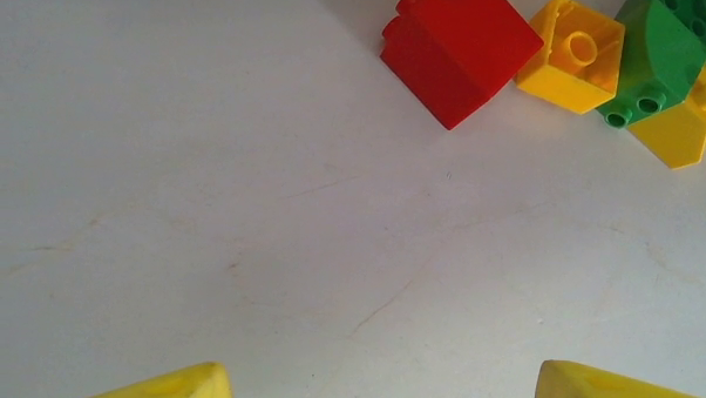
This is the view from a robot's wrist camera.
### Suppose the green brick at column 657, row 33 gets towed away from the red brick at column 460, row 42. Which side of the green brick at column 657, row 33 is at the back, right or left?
Left

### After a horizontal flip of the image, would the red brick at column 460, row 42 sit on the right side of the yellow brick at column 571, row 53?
Yes

